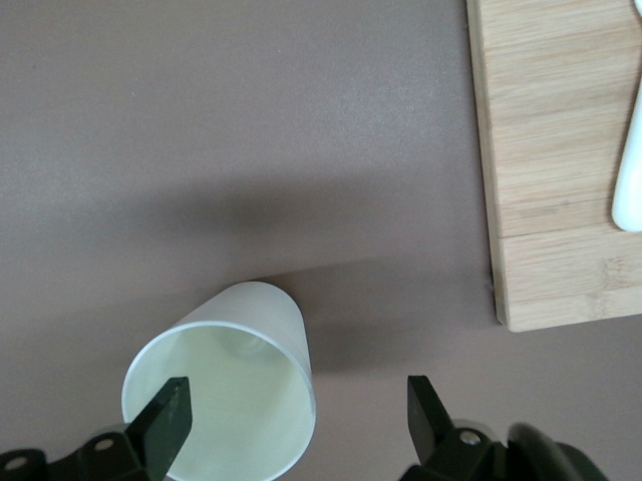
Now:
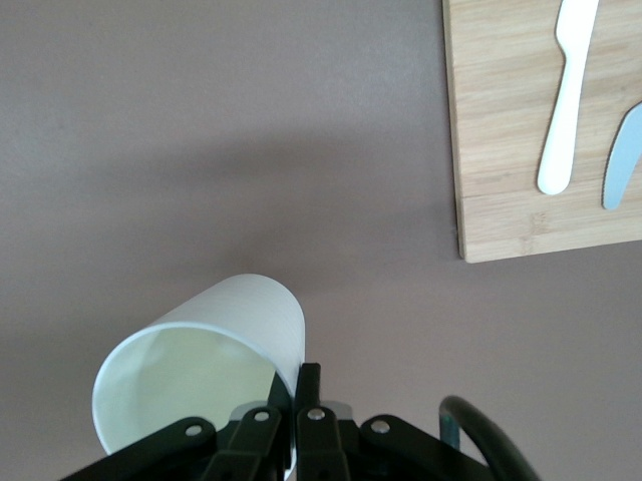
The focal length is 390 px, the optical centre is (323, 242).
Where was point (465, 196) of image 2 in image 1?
[506, 236]
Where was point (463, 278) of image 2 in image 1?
[505, 353]
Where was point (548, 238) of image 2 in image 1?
[628, 295]
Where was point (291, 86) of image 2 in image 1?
[252, 84]
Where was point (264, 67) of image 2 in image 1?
[214, 58]
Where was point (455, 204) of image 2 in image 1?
[490, 248]
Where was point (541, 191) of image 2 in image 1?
[617, 227]
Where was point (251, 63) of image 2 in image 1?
[196, 53]
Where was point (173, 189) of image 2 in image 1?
[88, 231]
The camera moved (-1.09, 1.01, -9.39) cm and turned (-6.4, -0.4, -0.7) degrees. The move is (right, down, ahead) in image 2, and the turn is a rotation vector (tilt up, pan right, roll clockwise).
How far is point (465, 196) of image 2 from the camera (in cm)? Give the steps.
Match in image 1: (506, 236)
Lens distortion: small
With the camera's turn undone = (506, 236) rotated by (6.4, 0.4, 0.7) degrees = (511, 194)
Disparity in x = 511 - 465 = 46 px
Pixels from centre = 511 - 323 = 188 px
Depth = (focal length * move right - pixels from centre * move ahead) / disparity = (390 * (-1.09) - 188 * (-9.39)) / 46 = (-425.1 - (-1765.32)) / 46 = 1340.22 / 46 = 29.1 cm
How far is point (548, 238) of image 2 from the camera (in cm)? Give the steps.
Match in image 1: (628, 295)
Lens distortion: small
With the camera's turn undone = (628, 295) rotated by (6.4, 0.4, 0.7) degrees = (629, 255)
Disparity in x = 629 - 548 = 81 px
Pixels from centre = 629 - 323 = 306 px
Depth = (focal length * move right - pixels from centre * move ahead) / disparity = (390 * (-1.09) - 306 * (-9.39)) / 81 = (-425.1 - (-2873.34)) / 81 = 2448.24 / 81 = 30.2 cm
